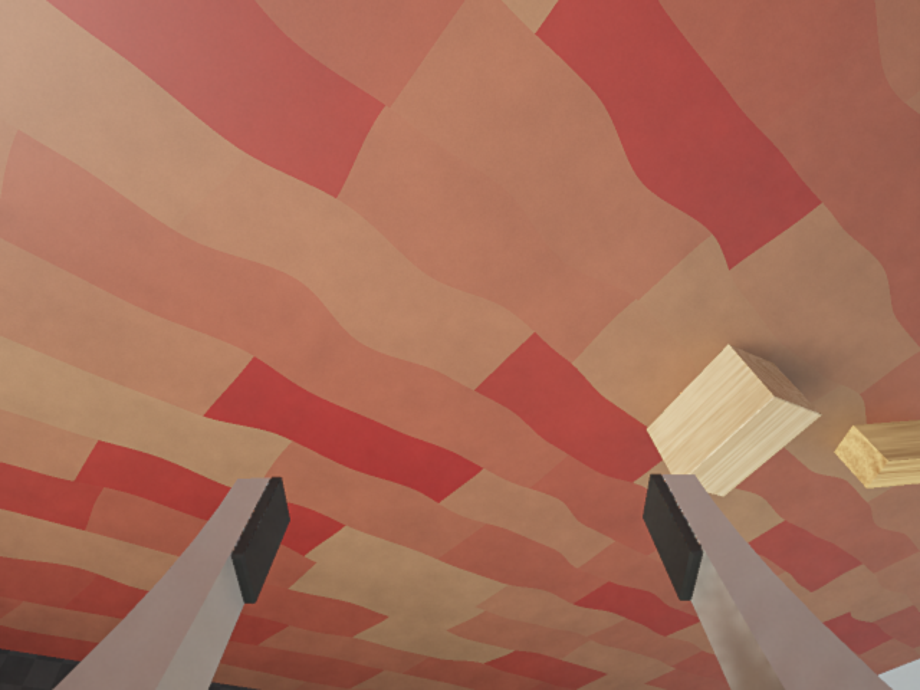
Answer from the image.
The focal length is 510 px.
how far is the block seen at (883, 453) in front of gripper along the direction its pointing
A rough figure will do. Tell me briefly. 8 inches from the fingertips.
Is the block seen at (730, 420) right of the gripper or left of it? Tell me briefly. Right!
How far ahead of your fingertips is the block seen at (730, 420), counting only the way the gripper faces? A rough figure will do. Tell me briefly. Roughly 7 inches ahead of the tips.
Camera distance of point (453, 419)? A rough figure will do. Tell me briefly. Roughly 13 inches.
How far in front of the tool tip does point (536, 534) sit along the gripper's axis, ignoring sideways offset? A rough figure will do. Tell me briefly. Around 9 inches forward.
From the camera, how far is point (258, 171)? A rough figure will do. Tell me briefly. About 9 inches from the camera.
